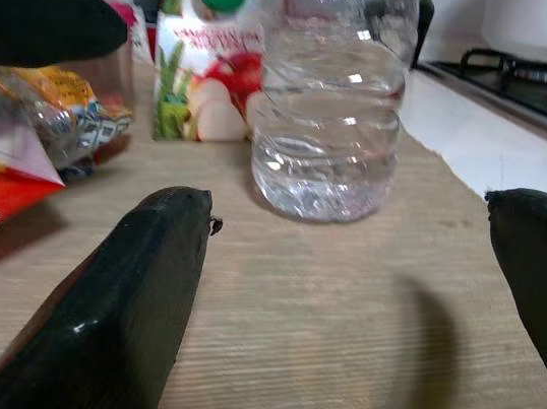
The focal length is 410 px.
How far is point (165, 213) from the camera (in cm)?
7.5
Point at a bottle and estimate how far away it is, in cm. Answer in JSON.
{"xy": [342, 2], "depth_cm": 14.1}
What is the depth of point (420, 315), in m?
0.125
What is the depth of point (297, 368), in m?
0.107
